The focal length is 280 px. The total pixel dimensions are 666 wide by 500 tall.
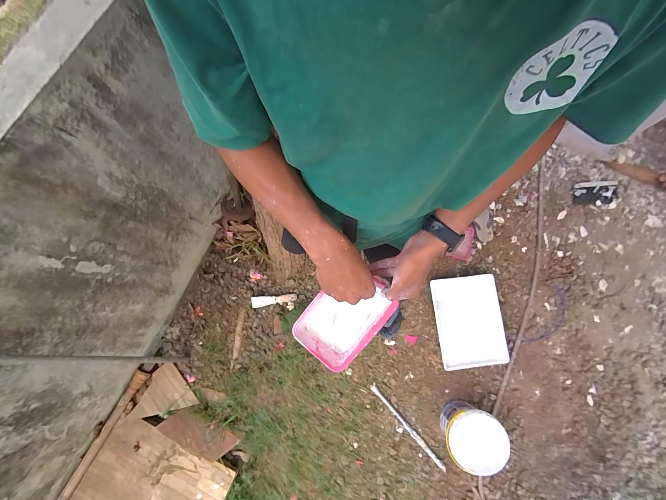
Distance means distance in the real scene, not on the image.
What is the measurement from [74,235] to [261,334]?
2.521ft

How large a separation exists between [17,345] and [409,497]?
1386mm

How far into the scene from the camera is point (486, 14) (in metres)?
0.177

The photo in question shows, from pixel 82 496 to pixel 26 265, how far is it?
104.6cm

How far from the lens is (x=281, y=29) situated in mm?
210

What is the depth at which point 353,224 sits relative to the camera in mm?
445

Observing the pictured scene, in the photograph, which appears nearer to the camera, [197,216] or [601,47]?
[601,47]

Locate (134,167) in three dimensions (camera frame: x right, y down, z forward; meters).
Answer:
(-0.554, -0.230, 0.791)

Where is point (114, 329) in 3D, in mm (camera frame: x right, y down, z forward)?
(-764, 276, 989)

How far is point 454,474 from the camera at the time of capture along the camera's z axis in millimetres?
1146

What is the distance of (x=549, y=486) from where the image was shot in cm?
114.4

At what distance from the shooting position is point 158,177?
0.885m

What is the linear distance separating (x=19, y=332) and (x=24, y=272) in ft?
0.563

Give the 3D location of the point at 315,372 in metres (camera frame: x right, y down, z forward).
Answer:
(-0.077, 0.536, 1.239)

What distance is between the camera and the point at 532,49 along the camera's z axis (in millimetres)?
187

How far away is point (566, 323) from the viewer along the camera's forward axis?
1274 millimetres

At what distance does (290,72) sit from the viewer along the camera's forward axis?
0.788ft

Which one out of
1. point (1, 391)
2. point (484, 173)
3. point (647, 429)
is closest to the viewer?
point (484, 173)

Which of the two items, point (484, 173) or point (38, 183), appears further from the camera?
point (38, 183)

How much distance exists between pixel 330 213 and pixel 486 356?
1.122 meters

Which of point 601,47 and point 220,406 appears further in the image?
point 220,406

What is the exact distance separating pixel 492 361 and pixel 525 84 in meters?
1.265

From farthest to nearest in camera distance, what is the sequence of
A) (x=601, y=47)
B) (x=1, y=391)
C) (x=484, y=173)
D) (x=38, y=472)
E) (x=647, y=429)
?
1. (x=647, y=429)
2. (x=38, y=472)
3. (x=1, y=391)
4. (x=484, y=173)
5. (x=601, y=47)
